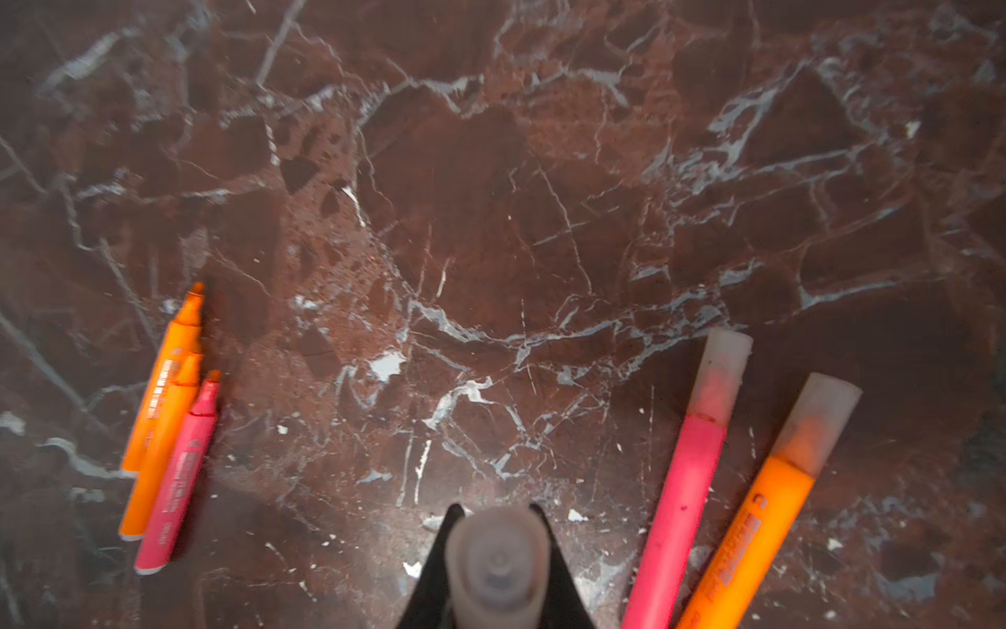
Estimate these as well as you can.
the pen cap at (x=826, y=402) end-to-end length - 3 cm
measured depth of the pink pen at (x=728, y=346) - 14 cm
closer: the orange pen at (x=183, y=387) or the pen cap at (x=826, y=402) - the pen cap
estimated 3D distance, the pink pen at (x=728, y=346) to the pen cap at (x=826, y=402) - 4 cm
